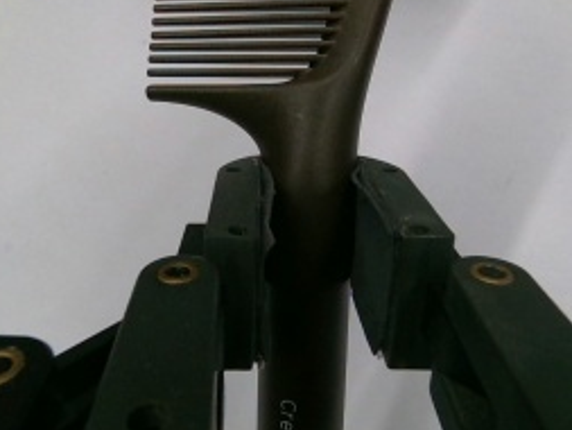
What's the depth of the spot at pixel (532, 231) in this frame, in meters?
Around 0.192 m.

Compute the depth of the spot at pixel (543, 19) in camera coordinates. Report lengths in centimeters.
Around 23.9 cm.

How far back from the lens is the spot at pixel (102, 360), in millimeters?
Around 69 mm.

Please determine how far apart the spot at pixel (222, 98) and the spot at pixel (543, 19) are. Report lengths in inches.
Around 8.4 in.

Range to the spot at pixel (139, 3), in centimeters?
Around 26.9 cm.

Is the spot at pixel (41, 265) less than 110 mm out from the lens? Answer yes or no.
No.

